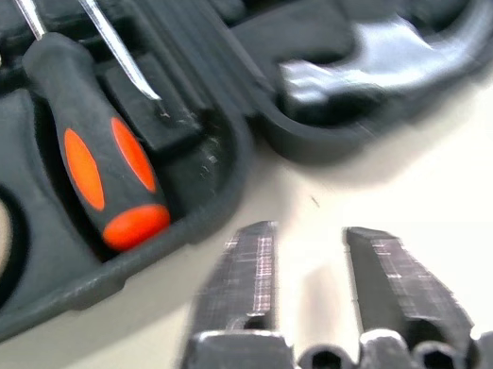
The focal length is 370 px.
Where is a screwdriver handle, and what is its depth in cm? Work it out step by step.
Pixel: (102, 171)
Edges: (61, 154), (125, 122)
Size in the image = sqrt((125 - 61)^2 + (154 - 122)^2) = 72 px
Physical size ≈ 2.5 cm
Distance from the camera = focal length * physical size / size in the image = 370 * 2.5 / 72 = 12.8 cm
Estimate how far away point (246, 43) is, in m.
0.158
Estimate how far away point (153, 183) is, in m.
0.132
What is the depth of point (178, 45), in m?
0.148
